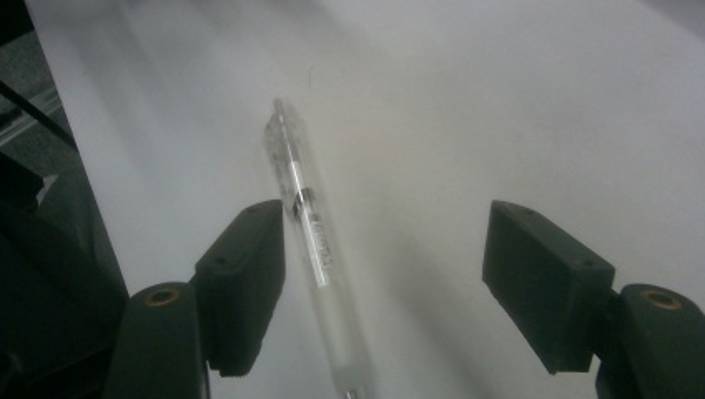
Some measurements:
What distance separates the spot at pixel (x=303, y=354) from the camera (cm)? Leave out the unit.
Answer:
14.6
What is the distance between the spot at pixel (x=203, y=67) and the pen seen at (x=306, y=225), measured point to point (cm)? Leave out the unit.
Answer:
11.4
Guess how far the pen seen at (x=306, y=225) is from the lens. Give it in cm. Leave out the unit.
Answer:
16.2
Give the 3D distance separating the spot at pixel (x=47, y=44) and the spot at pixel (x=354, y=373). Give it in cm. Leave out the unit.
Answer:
27.1
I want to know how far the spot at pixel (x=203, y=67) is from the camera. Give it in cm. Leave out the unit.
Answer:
20.2
